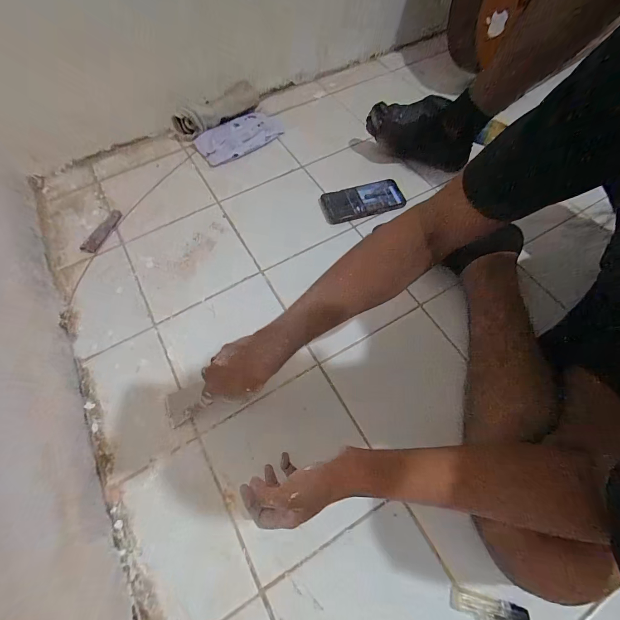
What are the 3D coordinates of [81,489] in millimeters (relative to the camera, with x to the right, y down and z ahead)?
(-285, 223, 388)

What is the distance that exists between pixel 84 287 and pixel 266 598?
1.813ft

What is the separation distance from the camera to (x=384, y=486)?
0.315m

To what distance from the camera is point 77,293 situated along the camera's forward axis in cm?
55.2

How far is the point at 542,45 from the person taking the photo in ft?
1.890

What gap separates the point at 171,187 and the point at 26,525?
0.582m

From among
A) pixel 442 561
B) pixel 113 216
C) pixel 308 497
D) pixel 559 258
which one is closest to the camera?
pixel 308 497

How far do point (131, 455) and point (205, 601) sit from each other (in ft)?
0.656

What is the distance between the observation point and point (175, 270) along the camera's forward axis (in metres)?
0.570

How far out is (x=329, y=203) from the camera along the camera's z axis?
61.8 centimetres

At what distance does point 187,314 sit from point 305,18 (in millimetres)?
685

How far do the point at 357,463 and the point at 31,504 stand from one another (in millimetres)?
334

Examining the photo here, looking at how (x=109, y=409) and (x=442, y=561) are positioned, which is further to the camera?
(x=109, y=409)

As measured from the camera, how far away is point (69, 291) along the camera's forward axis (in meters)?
0.553

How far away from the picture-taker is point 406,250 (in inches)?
14.26

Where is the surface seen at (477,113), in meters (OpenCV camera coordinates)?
(0.365, -0.428, 0.678)

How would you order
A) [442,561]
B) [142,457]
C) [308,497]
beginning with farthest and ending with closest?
[142,457], [442,561], [308,497]

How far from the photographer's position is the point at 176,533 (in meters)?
0.394

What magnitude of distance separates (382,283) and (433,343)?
0.187 m

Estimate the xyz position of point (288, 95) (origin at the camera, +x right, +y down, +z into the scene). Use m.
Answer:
(-0.054, -0.551, 0.800)

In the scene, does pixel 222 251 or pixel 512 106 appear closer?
pixel 222 251

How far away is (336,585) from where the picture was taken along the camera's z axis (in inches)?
14.68
